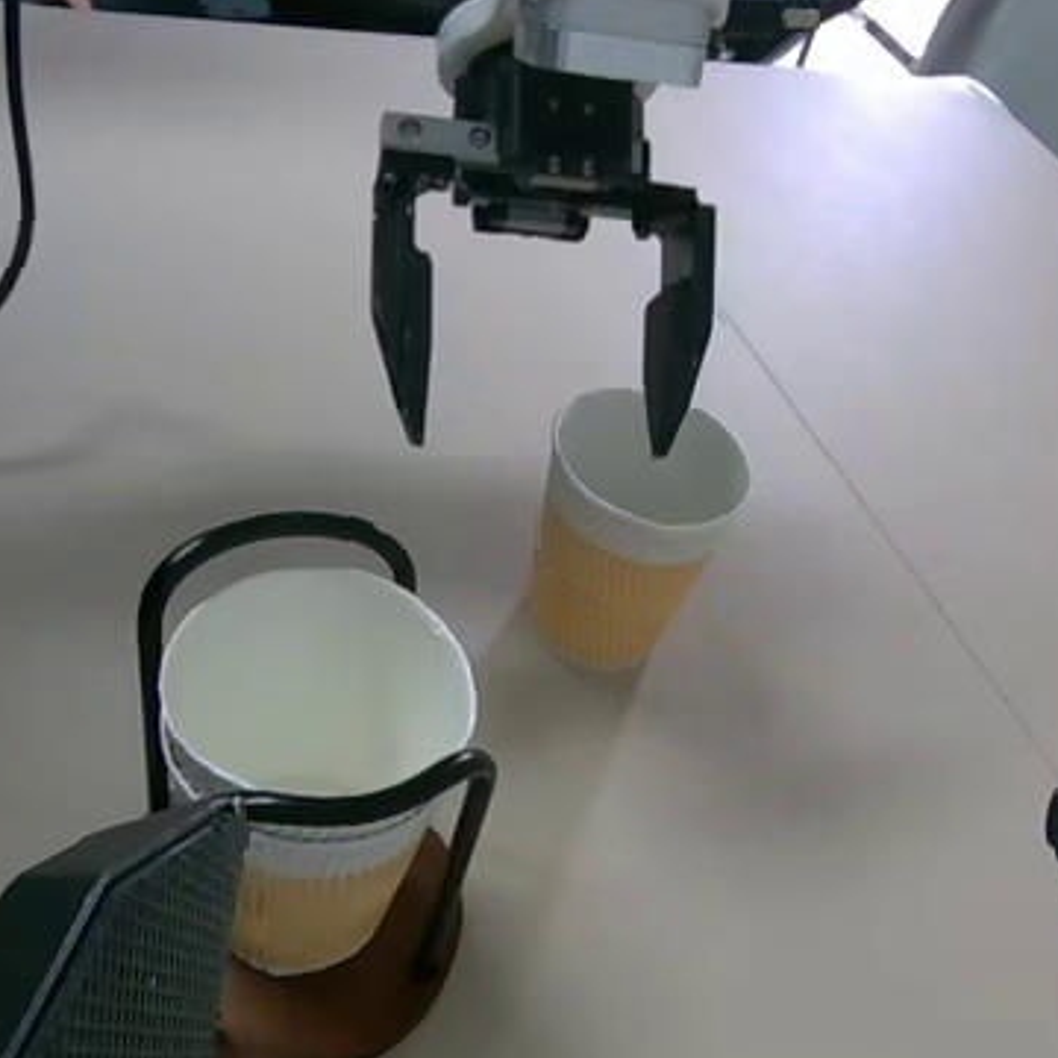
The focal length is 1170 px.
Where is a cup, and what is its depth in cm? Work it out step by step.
Position in the image: (633, 527)
Edge pixels: (542, 519), (716, 546)
Size in the image = sqrt((716 - 542)^2 + (546 - 519)^2) = 176 px
Physical size ≈ 6.1 cm
Distance from the camera = focal length * physical size / size in the image = 1170 * 6.1 / 176 = 40.6 cm
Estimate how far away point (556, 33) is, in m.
0.267
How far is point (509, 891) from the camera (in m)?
0.370
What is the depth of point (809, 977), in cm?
37.7
